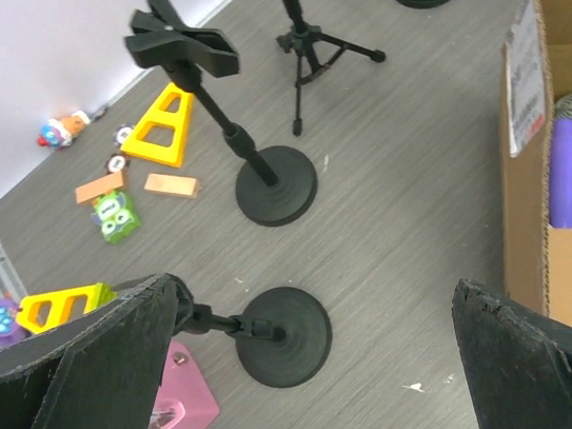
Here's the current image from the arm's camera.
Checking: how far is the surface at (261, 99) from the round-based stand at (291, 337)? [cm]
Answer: 33.8cm.
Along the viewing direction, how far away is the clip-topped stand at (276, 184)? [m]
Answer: 0.586m.
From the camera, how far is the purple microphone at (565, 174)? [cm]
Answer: 42.7cm.
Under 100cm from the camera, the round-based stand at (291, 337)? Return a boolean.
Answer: True
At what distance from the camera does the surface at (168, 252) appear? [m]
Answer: 0.620m.
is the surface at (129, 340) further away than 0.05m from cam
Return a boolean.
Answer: True
